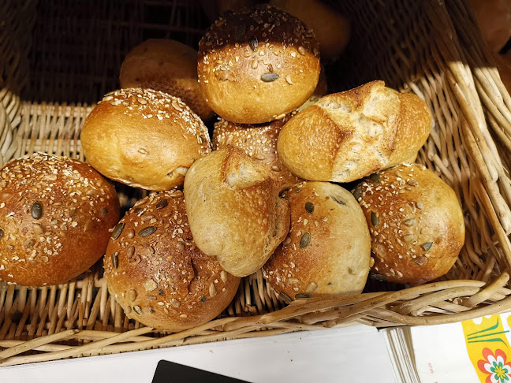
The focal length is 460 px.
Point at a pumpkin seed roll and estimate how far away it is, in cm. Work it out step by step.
Location: (164, 268)
Edge pixels: (129, 211), (200, 323)
Size in the image = √((200 − 129)² + (323 − 211)²) = 133 px
Physical size ≈ 9.1 cm
Distance = focal length × physical size / size in the image = 460 × 9.1 / 133 = 31.5 cm
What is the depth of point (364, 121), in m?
0.313
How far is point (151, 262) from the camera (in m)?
0.311
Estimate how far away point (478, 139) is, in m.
0.315
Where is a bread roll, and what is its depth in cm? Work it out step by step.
Location: (354, 133)
Edge pixels: (278, 154), (430, 114)
Size in the image = √((430 − 278)² + (154 − 114)²) = 157 px
Physical size ≈ 10.9 cm
Distance = focal length × physical size / size in the image = 460 × 10.9 / 157 = 31.9 cm
